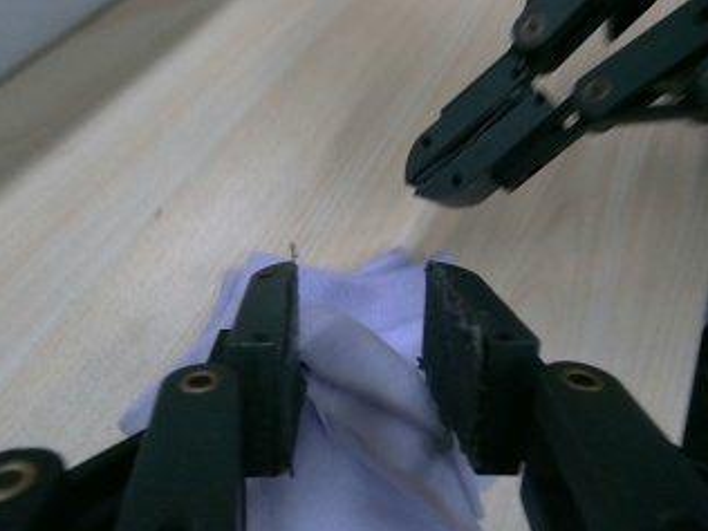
Q: Please tell me whether the surface at <341, 296> or the surface at <695, 312> is farther from the camera.
A: The surface at <695, 312>.
Q: Find the distance between the surface at <77, 234> and the camera. (Unit: m)
A: 0.148 metres.
Q: The surface at <54, 70> — depth? (Unit: m)
A: 0.168 metres.
Q: I want to know how far the surface at <256, 352> is from the camera. (Unit: m)
A: 0.071 metres.
Q: Distance of the surface at <590, 108> from the lens? (Unit: m)
A: 0.115 metres.
